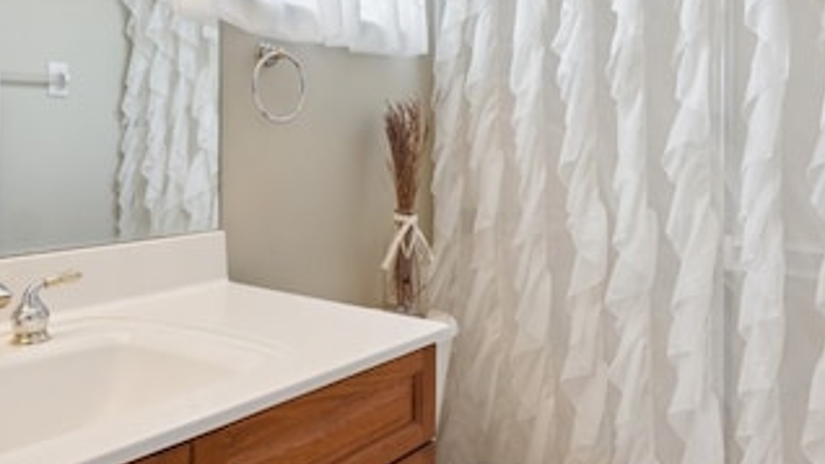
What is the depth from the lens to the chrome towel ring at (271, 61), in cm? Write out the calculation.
Edge pixels: (278, 45), (278, 124)
Real size across the view: about 16.6 cm
Size in the image = 124 - 45 = 79 px
Focal length: about 730 px
Depth = focal length * real size / size in the image = 730 * 16.6 / 79 = 153.4 cm
